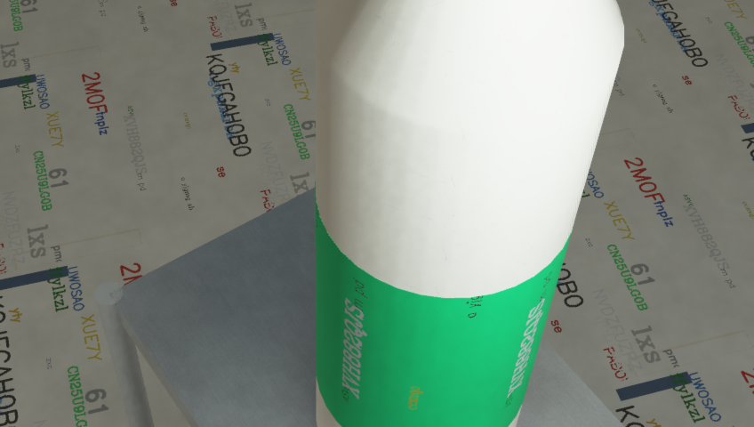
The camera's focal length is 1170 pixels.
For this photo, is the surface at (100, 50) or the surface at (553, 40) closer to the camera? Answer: surface at (553, 40)
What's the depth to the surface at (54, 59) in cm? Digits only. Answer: 140
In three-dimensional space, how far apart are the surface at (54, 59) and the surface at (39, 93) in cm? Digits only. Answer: 6
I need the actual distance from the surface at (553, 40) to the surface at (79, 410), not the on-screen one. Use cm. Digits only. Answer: 91
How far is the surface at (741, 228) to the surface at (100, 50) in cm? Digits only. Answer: 77
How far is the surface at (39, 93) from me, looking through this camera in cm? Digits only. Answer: 136
